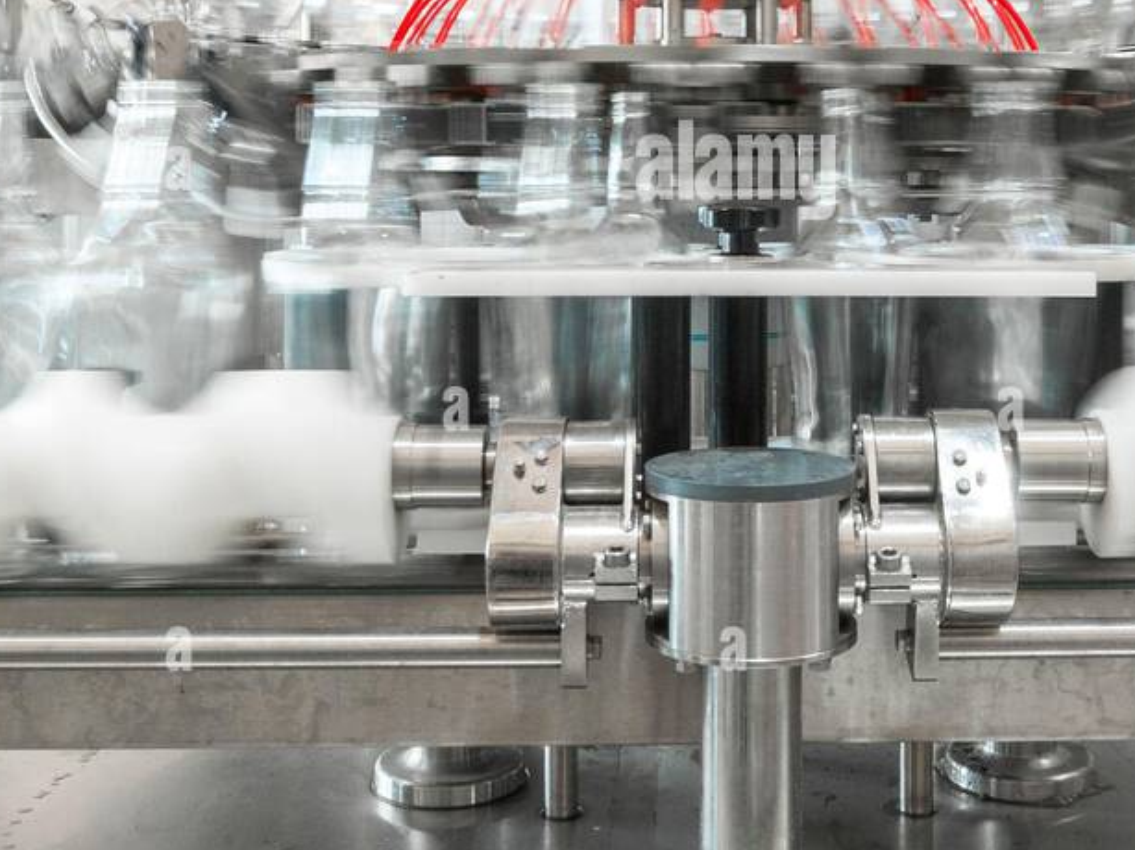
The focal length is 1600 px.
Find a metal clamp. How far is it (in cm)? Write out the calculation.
Position in the image: (561, 529)
Edge pixels: (561, 680), (564, 420)
Apparent size = √((564 − 561)² + (680 − 420)²) = 260 px
Physical size ≈ 20.1 cm
Depth = focal length × physical size ÷ apparent size = 1600 × 20.1 ÷ 260 = 123.7 cm
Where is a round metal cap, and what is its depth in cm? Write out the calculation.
Position in the image: (749, 473)
Edge pixels: (646, 473), (853, 473)
Apparent size = 853 − 646 = 207 px
Physical size ≈ 15.6 cm
Depth = focal length × physical size ÷ apparent size = 1600 × 15.6 ÷ 207 = 120.6 cm
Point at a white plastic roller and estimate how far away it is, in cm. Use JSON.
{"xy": [126, 468], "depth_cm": 127.5}
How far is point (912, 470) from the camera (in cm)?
126.8
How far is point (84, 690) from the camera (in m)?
1.273
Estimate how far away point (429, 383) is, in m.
1.544
